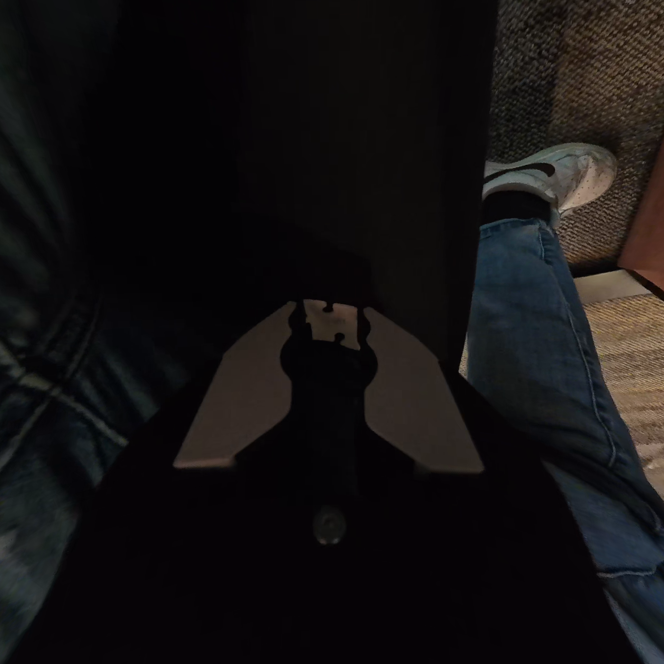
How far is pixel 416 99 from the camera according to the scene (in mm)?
102

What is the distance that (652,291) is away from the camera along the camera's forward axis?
564 mm

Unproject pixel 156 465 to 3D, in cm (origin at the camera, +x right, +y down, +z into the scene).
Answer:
(-3.9, 3.0, 6.2)

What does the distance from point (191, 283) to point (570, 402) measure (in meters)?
0.316

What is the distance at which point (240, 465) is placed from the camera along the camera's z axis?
62mm

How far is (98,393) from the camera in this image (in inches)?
3.17

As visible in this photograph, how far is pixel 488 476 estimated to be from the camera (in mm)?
61

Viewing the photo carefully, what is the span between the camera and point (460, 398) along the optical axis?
0.260 feet

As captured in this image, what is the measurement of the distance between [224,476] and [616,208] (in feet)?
2.485

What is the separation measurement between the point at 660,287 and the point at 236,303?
726mm

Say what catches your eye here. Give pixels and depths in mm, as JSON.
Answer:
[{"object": "white sneaker", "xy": [553, 172], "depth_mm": 406}]

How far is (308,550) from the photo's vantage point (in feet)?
0.151

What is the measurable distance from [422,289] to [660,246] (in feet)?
1.970

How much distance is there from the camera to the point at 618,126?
0.438m

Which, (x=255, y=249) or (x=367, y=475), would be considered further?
(x=255, y=249)

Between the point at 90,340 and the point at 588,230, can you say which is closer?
the point at 90,340

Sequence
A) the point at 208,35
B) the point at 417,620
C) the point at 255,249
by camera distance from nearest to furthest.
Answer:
the point at 417,620 < the point at 208,35 < the point at 255,249

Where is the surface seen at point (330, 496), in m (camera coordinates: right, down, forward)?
(0.000, 0.052, 0.089)
